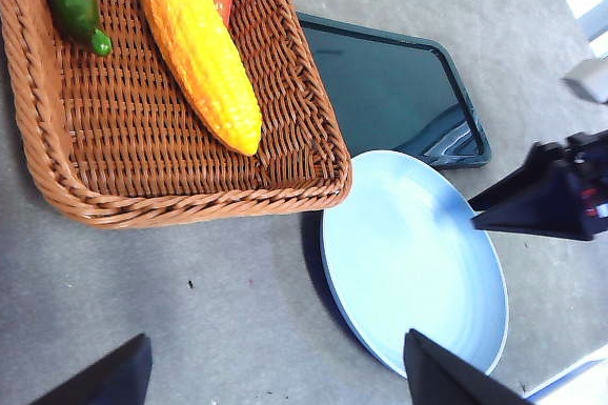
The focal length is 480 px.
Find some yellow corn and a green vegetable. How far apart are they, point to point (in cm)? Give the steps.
Yellow corn: pixel (203, 61), depth: about 30.7 cm
Green vegetable: pixel (76, 8), depth: about 28.9 cm
Gap in the image plane: about 7.8 cm
Depth gap = 30.7 - 28.9 = 1.8 cm
Distance = sqrt(gap in the image plane^2 + depth gap^2) = sqrt(7.8^2 + 1.8^2) = 8.0 cm
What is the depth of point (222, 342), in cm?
29.9
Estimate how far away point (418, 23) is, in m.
0.588
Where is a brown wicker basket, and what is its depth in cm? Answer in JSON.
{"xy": [41, 136], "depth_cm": 21.9}
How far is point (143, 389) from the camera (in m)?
0.115
